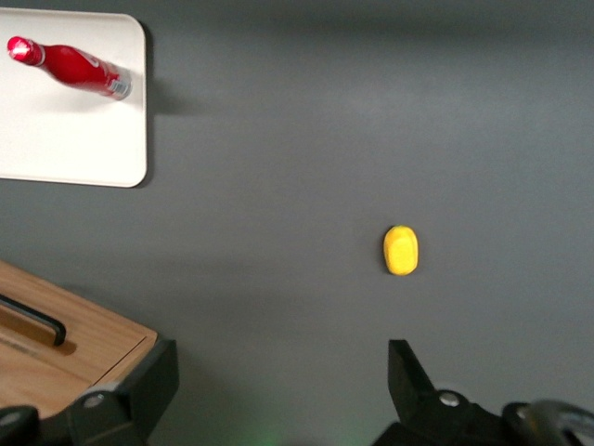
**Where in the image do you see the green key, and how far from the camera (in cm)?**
I can't answer that: there isn't a green key in the photo.

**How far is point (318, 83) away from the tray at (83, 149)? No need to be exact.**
About 40 centimeters apart.

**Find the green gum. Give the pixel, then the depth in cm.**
The camera can't see the green gum from here.

